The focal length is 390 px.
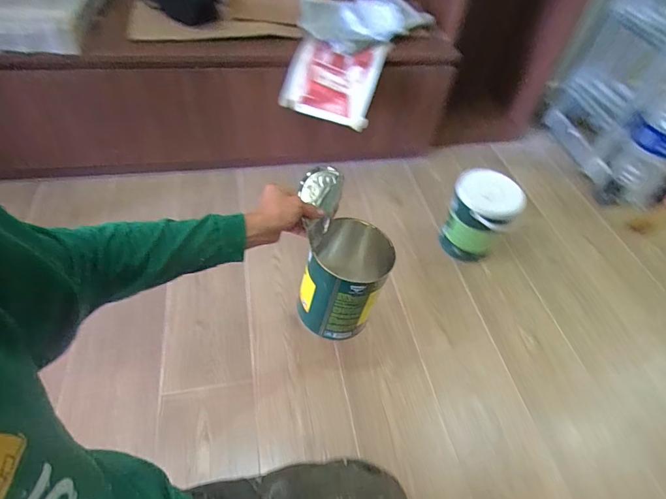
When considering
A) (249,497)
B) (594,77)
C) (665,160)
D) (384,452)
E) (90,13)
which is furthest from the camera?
(594,77)

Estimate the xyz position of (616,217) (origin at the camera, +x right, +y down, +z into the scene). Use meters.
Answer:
(1.011, -0.113, 1.377)

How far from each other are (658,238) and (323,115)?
1196 millimetres

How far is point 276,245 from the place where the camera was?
112.6cm

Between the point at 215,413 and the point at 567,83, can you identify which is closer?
the point at 215,413

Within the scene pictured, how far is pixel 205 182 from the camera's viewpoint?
4.159 ft

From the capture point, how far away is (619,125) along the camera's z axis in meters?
1.307

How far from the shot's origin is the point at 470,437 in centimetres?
81.8

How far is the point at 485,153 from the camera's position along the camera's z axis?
158.9 centimetres

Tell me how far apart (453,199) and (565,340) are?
0.475 meters

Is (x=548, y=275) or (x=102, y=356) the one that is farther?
(x=548, y=275)

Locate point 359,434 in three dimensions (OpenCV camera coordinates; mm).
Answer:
(58, 409, 854)

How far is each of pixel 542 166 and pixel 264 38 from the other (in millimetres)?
1184

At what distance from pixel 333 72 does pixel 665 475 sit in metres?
1.264

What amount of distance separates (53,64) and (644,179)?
1842 millimetres

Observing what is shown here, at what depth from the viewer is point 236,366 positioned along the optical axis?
90.3 centimetres

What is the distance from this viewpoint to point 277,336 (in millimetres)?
956

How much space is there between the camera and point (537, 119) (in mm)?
1584

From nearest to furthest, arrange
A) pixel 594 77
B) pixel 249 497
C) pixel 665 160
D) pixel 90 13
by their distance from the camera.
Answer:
pixel 249 497
pixel 90 13
pixel 665 160
pixel 594 77

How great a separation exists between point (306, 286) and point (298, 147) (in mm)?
821

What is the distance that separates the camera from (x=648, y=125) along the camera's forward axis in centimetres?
127.0

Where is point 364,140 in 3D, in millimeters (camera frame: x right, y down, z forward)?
(118, -413, 1469)

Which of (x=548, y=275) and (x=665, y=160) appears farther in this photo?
(x=665, y=160)
